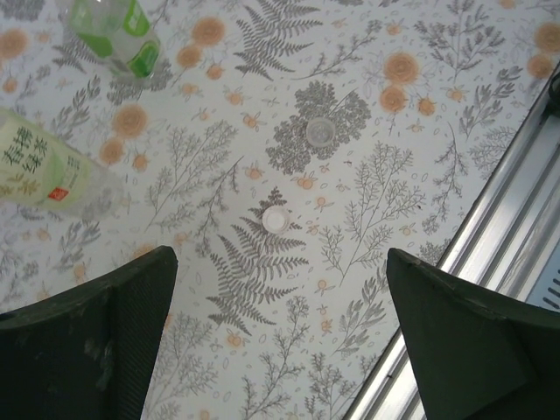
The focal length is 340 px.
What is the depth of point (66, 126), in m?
0.407
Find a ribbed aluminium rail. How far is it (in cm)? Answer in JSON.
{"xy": [499, 254], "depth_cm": 36.0}
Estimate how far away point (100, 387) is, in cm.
8.7
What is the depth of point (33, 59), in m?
0.425
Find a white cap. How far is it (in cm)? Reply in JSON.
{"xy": [276, 220], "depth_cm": 36.9}
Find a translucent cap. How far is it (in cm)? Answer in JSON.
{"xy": [320, 132], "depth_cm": 38.1}
